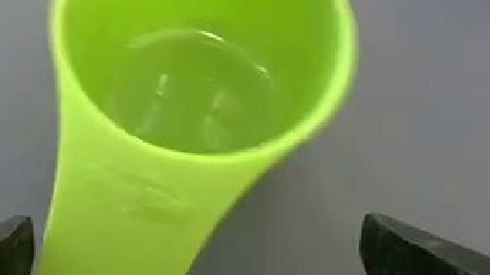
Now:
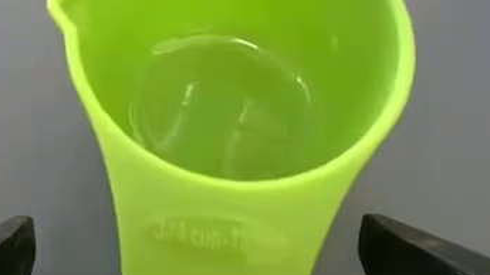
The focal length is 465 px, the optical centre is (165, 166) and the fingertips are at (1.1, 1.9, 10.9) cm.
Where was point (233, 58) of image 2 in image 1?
[203, 51]
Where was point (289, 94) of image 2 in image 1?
[253, 81]
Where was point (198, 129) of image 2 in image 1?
[172, 117]
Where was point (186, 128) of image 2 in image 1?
[161, 116]
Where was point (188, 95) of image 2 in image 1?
[162, 85]
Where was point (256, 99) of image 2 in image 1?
[226, 87]
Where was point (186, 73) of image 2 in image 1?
[160, 64]
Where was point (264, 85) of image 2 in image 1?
[231, 74]
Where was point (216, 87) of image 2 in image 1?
[187, 76]
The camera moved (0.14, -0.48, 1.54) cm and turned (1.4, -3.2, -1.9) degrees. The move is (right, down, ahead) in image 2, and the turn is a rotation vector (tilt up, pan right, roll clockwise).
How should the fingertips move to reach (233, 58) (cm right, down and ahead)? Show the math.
Same point in image 1: (203, 51)
Lens distortion: small
Corrected for the turn = (203, 51) rotated by (-1.4, 3.2, 1.9) degrees = (233, 64)
Parallax in y = 64 − 58 = 6 px, too small to triangulate
Depth by eye ≈ 15.0 cm
Right of the camera = (x − centre x) × depth ÷ focal length = (233 − 165) × 15.0 ÷ 465 = 2.2 cm
Down from the camera = (y − centre y) × depth ÷ focal length = (58 − 166) × 15.0 ÷ 465 = -3.5 cm
Offset = (right, down, depth) − fingertips = (2.2, -3.5, 15.0) − (1.1, 1.9, 10.9) = (1.1, -5.4, 4.1) cm
Between the fingers? no
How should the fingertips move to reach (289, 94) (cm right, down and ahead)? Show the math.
Same point in image 1: (253, 81)
Lens distortion: small
Corrected for the turn = (253, 81) rotated by (-1.4, 3.2, 1.9) degrees = (282, 95)
Parallax in x = 282 − 289 = -7 px, too small to triangulate
Depth by eye ≈ 14.7 cm
Right of the camera = (x − centre x) × depth ÷ focal length = (289 − 165) × 14.7 ÷ 465 = 3.9 cm
Down from the camera = (y − centre y) × depth ÷ focal length = (94 − 166) × 14.7 ÷ 465 = -2.3 cm
Offset = (right, down, depth) − fingertips = (3.9, -2.3, 14.7) − (1.1, 1.9, 10.9) = (2.8, -4.2, 3.8) cm
Between the fingers? no
